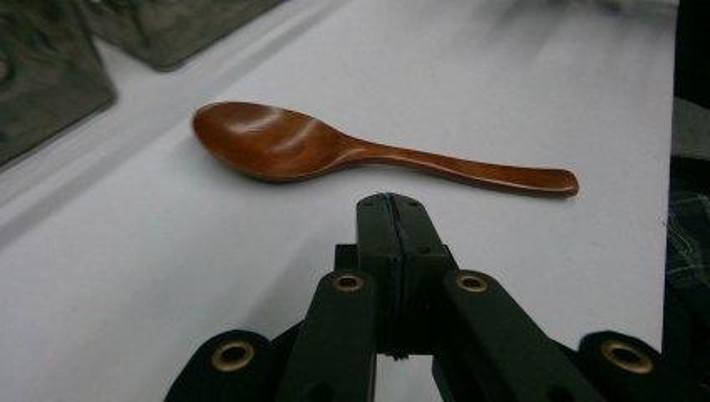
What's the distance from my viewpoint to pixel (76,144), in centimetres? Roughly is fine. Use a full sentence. The depth of pixel (76,144) is 16 centimetres.
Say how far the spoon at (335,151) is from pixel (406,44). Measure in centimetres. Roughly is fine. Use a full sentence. The distance separating the spoon at (335,151) and pixel (406,44) is roughly 12 centimetres.
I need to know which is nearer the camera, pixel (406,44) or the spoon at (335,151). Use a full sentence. Comparing pixel (406,44) with the spoon at (335,151), the nearer to the camera is the spoon at (335,151).
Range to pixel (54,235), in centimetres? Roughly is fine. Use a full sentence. Pixel (54,235) sits 14 centimetres from the camera.
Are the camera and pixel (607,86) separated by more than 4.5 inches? Yes.
